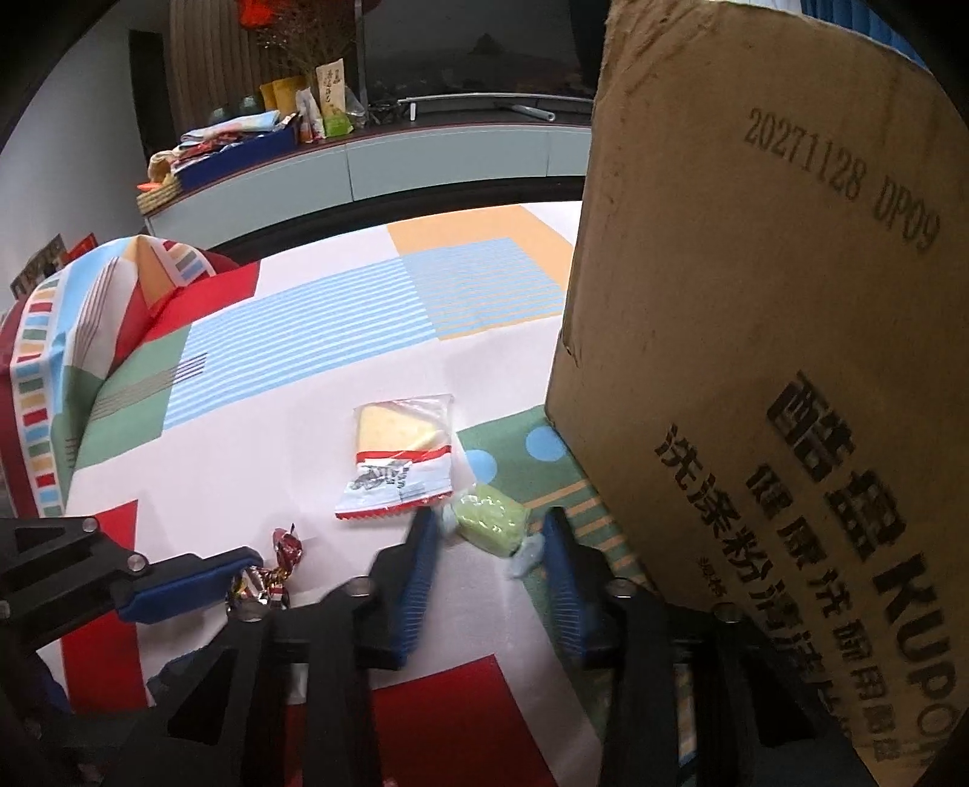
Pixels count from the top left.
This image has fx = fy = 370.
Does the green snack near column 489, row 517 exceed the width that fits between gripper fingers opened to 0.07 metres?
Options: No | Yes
No
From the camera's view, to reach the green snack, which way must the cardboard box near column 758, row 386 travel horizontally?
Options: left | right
left
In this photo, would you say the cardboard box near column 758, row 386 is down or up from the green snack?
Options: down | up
up
